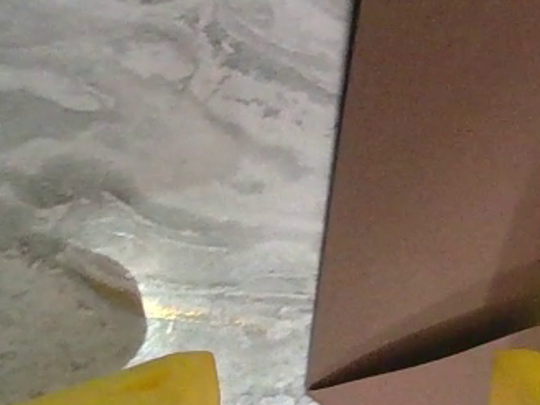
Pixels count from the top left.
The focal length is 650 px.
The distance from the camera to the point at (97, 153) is 8.6 centimeters.
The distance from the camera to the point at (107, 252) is 9.2 centimeters.
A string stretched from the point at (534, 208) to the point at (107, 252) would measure 12.0 centimeters.
